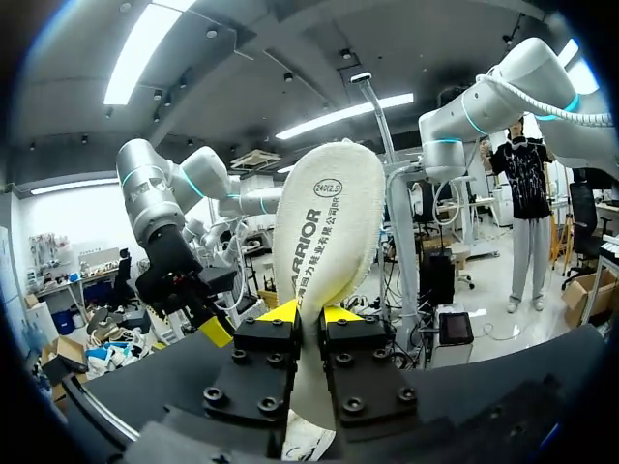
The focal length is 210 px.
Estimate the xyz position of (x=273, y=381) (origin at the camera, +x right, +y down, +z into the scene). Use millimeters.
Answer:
(-14, 57, 59)

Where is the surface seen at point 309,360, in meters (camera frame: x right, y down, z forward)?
(-0.001, 0.079, 0.103)

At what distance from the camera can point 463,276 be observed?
193.4cm

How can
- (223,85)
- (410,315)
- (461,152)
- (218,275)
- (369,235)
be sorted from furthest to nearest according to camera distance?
(223,85) > (218,275) > (410,315) > (461,152) > (369,235)

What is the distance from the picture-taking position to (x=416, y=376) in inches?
10.65

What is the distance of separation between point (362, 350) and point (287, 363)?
0.033 m

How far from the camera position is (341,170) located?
0.418ft

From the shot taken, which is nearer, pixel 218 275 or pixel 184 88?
pixel 218 275

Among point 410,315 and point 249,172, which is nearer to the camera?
point 410,315

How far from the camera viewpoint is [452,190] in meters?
3.263

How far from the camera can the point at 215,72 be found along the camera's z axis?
1815mm

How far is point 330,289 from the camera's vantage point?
0.112m

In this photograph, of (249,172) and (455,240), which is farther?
(249,172)

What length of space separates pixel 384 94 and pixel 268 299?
428.5cm

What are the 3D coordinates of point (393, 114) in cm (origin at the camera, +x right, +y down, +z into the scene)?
(202.9, -280.5, 424.2)

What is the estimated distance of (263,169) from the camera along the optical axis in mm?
6177

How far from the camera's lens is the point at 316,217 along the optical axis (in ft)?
0.413

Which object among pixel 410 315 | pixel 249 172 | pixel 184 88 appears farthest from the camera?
pixel 249 172

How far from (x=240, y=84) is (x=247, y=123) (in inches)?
55.01

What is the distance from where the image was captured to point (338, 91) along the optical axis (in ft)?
10.785

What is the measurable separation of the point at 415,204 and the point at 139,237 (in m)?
1.096

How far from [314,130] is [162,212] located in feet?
16.270

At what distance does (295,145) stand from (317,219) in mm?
5538
